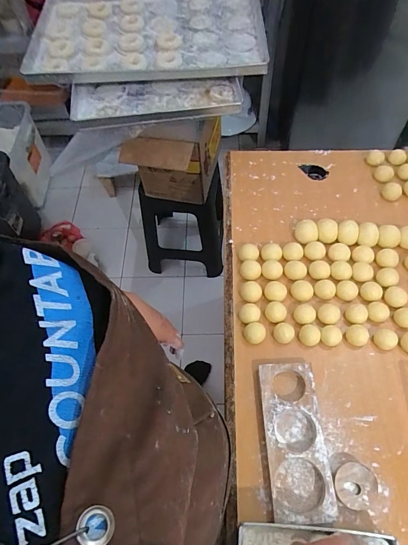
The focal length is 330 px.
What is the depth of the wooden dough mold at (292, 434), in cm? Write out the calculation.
Edge pixels: (288, 363), (307, 524)
True size ≈ 27.2 cm
Apparent size = √((307 − 288)² + (524 − 363)²) = 162 px
Depth = focal length × true size ÷ apparent size = 330 × 27.2 ÷ 162 = 55.4 cm
